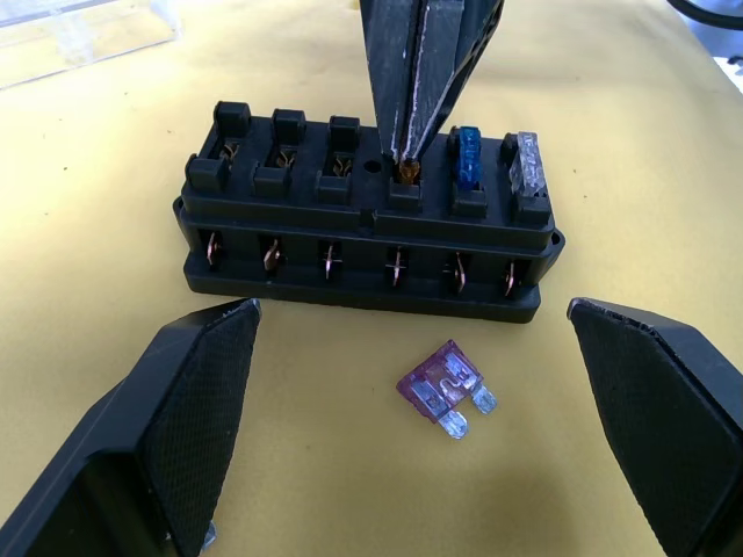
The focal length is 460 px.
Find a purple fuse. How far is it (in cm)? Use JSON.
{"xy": [447, 377], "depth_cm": 11.3}
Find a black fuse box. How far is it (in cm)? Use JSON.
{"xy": [293, 209], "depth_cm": 11.0}
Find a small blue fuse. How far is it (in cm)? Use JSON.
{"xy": [468, 168], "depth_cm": 10.9}
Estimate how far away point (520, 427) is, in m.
0.106
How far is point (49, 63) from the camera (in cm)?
19.1
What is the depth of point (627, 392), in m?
0.079
